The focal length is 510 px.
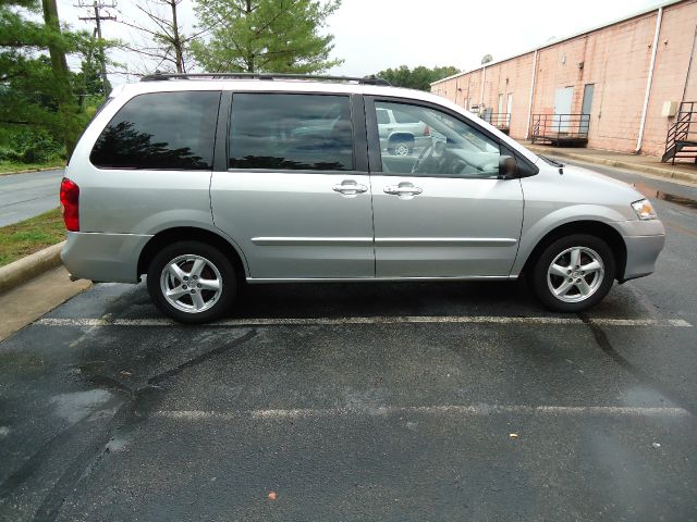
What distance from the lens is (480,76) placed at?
4447cm

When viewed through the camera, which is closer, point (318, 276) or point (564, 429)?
point (564, 429)

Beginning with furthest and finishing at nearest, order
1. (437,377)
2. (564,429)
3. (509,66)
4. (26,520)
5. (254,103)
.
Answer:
(509,66), (254,103), (437,377), (564,429), (26,520)

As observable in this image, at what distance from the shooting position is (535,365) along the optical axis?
3.55 meters

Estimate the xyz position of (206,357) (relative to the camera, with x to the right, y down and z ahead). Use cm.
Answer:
(-103, 70, 369)

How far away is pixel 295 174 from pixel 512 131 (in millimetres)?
36024

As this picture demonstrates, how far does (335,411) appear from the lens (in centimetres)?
301

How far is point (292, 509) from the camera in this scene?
2.25 metres

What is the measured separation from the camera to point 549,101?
29.4 m

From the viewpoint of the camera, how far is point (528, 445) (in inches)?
106

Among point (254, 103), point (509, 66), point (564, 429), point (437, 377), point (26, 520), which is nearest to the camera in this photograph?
point (26, 520)

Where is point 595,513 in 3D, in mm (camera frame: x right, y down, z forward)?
(1079, 1108, 2221)

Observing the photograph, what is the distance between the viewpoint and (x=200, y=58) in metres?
13.0

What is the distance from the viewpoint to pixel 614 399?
312 cm

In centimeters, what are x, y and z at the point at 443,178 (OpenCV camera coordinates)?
(76, -66, 407)

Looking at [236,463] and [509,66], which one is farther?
[509,66]

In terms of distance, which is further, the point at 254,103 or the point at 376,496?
the point at 254,103

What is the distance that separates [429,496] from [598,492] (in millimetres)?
783

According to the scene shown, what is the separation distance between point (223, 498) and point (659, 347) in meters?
3.29

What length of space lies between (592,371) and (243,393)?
2350 millimetres

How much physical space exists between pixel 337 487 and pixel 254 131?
2.71 metres

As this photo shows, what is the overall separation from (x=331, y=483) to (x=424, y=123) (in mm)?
2947

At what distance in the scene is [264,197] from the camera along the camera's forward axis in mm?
3916
